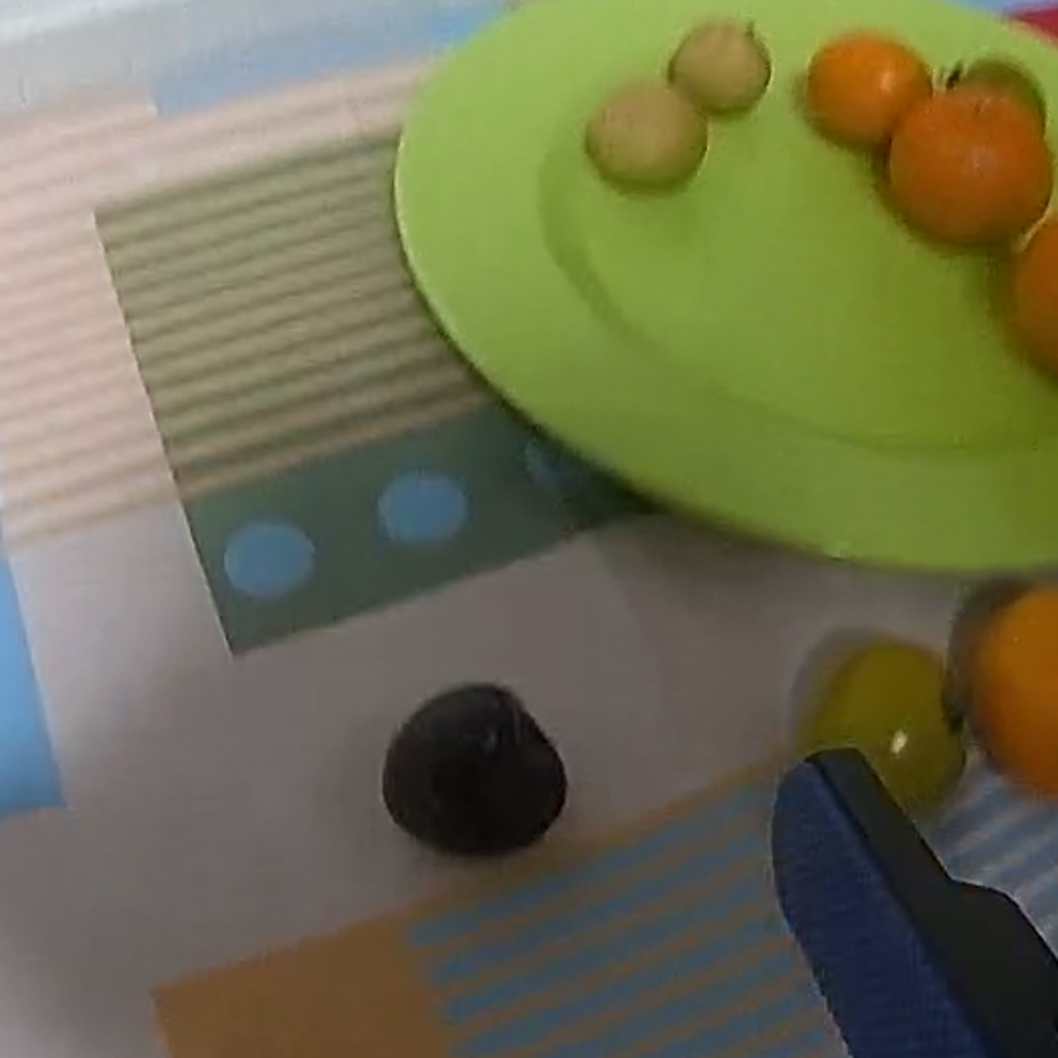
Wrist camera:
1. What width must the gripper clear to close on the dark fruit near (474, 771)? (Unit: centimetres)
Just about 2.6 cm.
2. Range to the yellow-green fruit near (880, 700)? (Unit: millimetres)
Close to 176 mm.
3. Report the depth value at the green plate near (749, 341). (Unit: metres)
Somewhere near 0.254 m.
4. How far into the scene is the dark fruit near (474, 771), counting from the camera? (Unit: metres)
Depth: 0.175 m.
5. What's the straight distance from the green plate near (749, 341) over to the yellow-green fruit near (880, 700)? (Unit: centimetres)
Approximately 9.9 cm.
